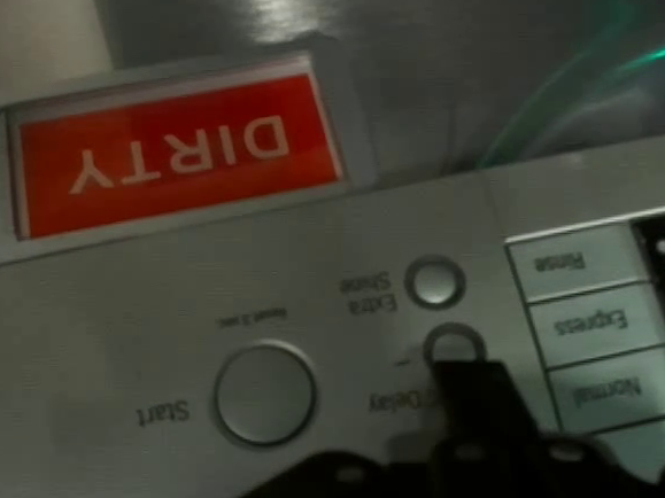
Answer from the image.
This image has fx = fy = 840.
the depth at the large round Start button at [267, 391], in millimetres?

177 millimetres.

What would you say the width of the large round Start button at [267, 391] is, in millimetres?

22 millimetres.

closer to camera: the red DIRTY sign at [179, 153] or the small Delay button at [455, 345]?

The small Delay button.

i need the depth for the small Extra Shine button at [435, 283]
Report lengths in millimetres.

185 millimetres.

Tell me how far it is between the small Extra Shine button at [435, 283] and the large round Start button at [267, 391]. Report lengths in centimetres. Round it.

4 centimetres.

